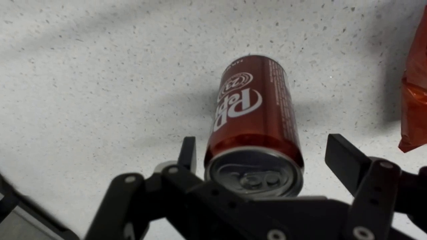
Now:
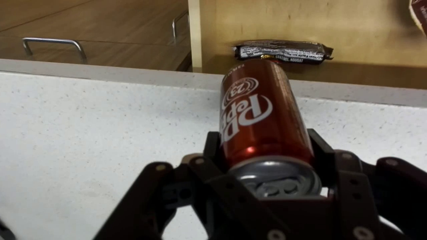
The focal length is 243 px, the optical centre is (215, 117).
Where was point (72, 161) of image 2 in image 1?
[110, 88]
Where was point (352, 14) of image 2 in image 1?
out of view
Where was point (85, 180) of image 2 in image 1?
[136, 119]
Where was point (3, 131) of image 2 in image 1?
[7, 68]
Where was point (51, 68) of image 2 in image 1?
out of view
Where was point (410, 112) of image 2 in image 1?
out of view
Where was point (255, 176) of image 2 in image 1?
moved
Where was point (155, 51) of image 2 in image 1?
out of view
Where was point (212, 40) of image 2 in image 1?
out of view
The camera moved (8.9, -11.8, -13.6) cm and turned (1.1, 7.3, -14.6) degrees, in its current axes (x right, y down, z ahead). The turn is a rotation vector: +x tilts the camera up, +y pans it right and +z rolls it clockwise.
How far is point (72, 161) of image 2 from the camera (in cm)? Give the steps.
Match in image 1: (110, 88)
Lens distortion: small
Without the rotation = (110, 88) rotated by (-1.1, -7.3, 14.6) degrees = (83, 60)
Disparity in y = 60 - 161 = -101 px
Pixels from centre = 60 - 117 = -57 px
Depth = (focal length * move down - pixels from centre * move ahead) / disparity = (243 * (-11.8) - (-57) * (-13.6)) / (-101) = (-2867.4 - 775.2) / (-101) = -3642.6 / (-101) = 36.1 cm
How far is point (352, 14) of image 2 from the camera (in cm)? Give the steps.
Match in image 1: out of view, so can't triangulate
Depth by eye: about 31.8 cm
